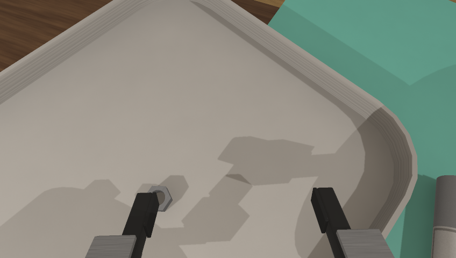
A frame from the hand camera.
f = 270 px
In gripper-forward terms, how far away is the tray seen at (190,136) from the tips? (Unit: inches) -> 2.6 inches
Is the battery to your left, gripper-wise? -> no
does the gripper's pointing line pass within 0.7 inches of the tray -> no
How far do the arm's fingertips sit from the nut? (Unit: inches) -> 2.1 inches
